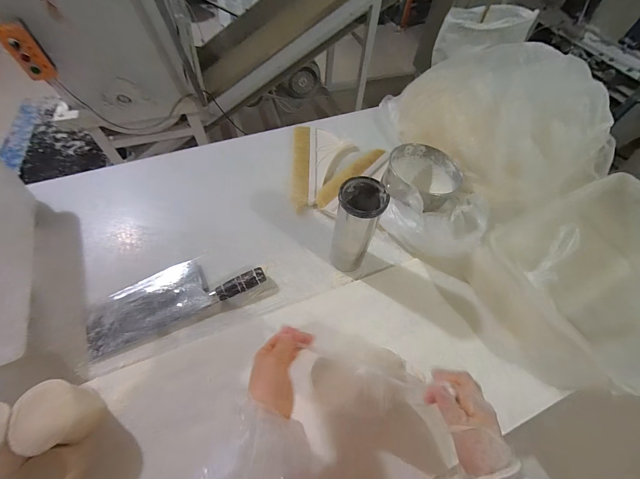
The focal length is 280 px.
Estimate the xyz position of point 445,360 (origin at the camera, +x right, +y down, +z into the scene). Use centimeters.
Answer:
(21.6, 20.9, 47.8)

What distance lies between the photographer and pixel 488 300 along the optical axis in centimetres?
50.7

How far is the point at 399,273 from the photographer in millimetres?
547

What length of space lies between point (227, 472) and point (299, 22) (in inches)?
61.53

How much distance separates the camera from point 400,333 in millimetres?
491

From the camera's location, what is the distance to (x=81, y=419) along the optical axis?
35.0 cm

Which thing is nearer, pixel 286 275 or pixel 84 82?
pixel 286 275

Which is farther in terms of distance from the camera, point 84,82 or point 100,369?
point 84,82

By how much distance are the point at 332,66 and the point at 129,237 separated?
1885 mm

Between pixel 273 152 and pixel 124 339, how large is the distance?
0.499 metres

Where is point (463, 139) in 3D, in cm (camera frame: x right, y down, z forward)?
(32.1, -22.5, 62.0)

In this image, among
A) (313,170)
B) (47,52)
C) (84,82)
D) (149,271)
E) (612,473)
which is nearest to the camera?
(149,271)

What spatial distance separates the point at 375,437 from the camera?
1.343 ft

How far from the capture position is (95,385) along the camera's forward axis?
1.377 feet

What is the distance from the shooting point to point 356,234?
46.1 cm

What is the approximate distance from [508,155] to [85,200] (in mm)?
920

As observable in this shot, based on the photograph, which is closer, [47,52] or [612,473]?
[47,52]

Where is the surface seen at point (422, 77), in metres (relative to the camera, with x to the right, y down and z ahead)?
(0.281, -0.445, 0.760)

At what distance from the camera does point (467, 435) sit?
0.284 m

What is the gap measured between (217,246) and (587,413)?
193.0 centimetres

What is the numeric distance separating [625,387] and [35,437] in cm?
72.4

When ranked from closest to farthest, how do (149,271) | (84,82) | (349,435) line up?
(349,435)
(149,271)
(84,82)

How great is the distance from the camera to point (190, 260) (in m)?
0.557
